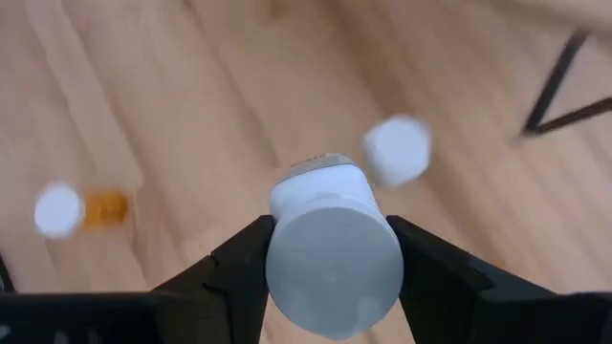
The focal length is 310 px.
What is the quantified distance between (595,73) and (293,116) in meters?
0.282

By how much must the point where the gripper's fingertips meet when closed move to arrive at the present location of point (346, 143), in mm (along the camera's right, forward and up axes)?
(32, 197, 48)

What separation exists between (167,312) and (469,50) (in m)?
0.343

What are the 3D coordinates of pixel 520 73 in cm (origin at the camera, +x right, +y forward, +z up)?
(20.5, 29.0, 9.5)

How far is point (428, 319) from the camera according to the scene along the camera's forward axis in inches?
3.02

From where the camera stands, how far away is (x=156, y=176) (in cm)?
33.3

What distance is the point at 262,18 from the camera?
1.084 ft

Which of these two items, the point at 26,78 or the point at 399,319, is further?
the point at 26,78

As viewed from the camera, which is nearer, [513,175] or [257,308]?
[257,308]

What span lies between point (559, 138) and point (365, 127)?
0.176m

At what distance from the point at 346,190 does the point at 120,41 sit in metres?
0.373

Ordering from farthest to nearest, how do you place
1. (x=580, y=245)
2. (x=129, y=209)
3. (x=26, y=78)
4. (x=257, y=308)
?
1. (x=26, y=78)
2. (x=129, y=209)
3. (x=580, y=245)
4. (x=257, y=308)

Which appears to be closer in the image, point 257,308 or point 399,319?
point 257,308

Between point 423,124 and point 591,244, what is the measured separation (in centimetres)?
17.8

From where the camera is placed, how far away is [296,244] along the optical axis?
8.4 centimetres

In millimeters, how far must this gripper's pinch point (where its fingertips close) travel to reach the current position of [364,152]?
194

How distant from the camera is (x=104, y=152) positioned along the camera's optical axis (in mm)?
344

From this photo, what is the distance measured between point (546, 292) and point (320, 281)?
0.049 m

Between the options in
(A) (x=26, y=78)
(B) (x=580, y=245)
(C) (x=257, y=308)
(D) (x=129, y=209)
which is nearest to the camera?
(C) (x=257, y=308)

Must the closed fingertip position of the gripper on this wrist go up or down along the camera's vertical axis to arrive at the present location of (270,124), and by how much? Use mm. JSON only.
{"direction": "up", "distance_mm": 69}

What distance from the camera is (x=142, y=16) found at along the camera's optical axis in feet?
1.153

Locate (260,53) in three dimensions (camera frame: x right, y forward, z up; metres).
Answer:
(-0.045, 0.328, 0.128)

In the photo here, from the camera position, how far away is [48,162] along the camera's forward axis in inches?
13.90

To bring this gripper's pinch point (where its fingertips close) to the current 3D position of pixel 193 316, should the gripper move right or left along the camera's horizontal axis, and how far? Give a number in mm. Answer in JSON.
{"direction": "left", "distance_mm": 27}

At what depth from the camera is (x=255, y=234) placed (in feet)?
0.286

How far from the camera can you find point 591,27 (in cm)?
28.5

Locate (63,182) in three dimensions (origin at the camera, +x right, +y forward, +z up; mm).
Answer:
(-272, 348, -11)
